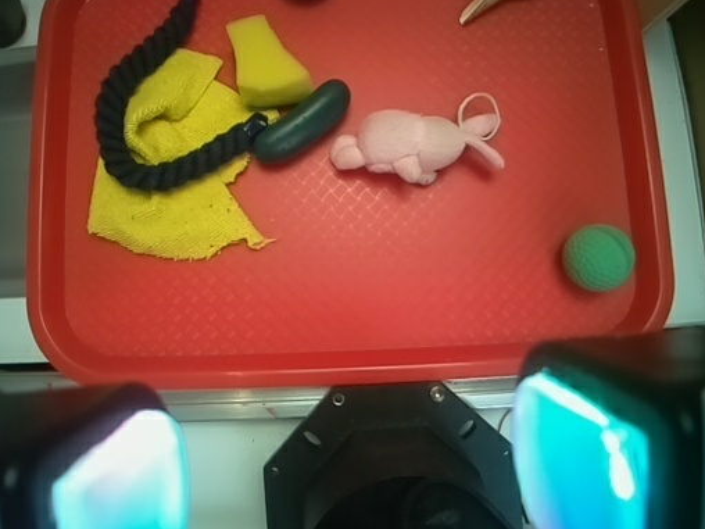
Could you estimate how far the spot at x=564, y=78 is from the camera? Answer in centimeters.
29.9 centimeters
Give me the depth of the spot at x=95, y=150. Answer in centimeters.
29.2 centimeters
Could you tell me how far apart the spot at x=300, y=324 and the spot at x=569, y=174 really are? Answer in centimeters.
20.1 centimeters
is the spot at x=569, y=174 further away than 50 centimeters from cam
no
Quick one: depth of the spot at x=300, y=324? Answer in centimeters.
28.9 centimeters
